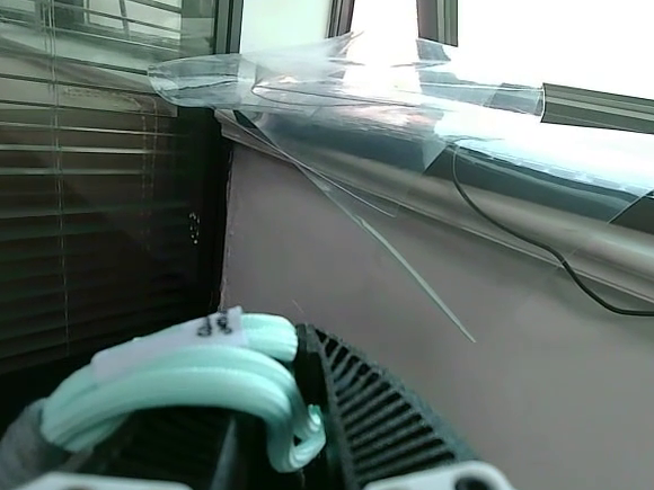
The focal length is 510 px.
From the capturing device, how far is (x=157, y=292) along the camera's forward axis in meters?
0.64

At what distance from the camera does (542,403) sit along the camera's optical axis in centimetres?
41.2

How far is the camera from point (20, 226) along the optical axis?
1.626 ft

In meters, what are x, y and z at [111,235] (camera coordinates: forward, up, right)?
(0.568, 0.010, -0.242)

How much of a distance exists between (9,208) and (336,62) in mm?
355

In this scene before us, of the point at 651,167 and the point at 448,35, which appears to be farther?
the point at 448,35

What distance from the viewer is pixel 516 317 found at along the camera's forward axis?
1.327ft

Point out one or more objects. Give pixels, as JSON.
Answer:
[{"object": "strap", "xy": [193, 376]}]

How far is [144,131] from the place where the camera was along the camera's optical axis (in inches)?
21.77

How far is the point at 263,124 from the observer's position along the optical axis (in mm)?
468

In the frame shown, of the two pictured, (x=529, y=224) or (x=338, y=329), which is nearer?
(x=529, y=224)

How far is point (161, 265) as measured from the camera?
0.63 m

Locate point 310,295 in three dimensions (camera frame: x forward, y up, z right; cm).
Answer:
(57.7, -5.7, -1.9)

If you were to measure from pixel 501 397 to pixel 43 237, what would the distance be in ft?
1.52

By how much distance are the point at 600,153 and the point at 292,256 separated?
32.1 centimetres

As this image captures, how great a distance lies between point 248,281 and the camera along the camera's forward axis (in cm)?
65.2

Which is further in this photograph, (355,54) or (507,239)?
(355,54)

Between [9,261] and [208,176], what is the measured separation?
231mm
